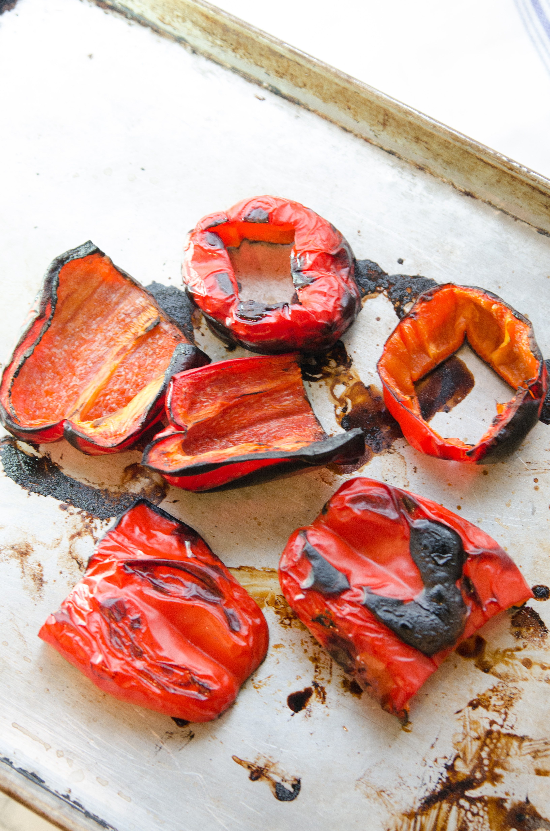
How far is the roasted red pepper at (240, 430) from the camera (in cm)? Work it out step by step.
Opposite edges: (160, 474), (361, 429)
Real size ≈ 8.7 cm
Size in pixels = sqrt((361 - 160)^2 + (474 - 429)^2) = 206 px
Focal length ≈ 1730 px
Depth = focal length * real size / size in pixels = 1730 * 8.7 / 206 = 73.1 cm
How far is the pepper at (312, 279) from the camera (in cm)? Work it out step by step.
Opposite edges: (182, 274), (354, 274)
Real size ≈ 7.6 cm
Size in pixels = 354 - 182 = 172 px
Depth = focal length * real size / size in pixels = 1730 * 7.6 / 172 = 76.4 cm
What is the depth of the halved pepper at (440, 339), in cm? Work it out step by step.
Opposite edges: (461, 286), (461, 461)
Real size ≈ 7.5 cm
Size in pixels = 461 - 286 = 175 px
Depth = focal length * real size / size in pixels = 1730 * 7.5 / 175 = 74.1 cm
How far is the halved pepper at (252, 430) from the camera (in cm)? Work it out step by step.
Opposite edges: (161, 474), (361, 430)
Real size ≈ 8.7 cm
Size in pixels = sqrt((361 - 161)^2 + (474 - 430)^2) = 205 px
Depth = focal length * real size / size in pixels = 1730 * 8.7 / 205 = 73.4 cm
